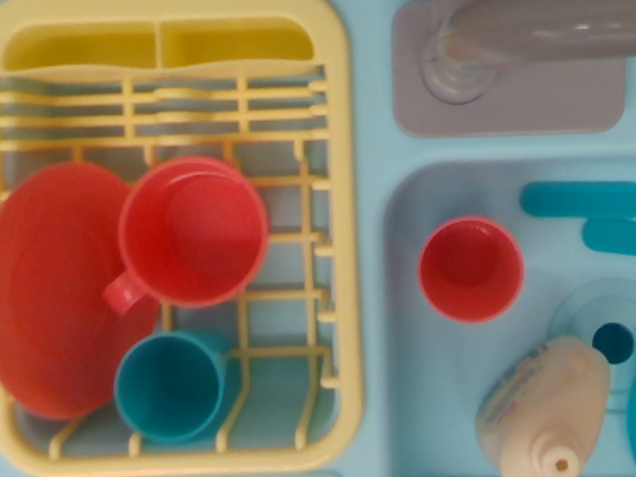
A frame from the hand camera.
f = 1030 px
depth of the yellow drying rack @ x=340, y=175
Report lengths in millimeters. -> 382
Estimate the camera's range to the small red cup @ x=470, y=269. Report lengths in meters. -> 0.446
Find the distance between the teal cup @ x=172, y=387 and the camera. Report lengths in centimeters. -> 43.7
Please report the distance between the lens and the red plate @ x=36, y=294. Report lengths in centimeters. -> 40.0
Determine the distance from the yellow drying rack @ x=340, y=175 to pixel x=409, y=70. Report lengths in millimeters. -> 47
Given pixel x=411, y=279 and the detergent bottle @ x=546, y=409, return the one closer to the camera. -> detergent bottle @ x=546, y=409
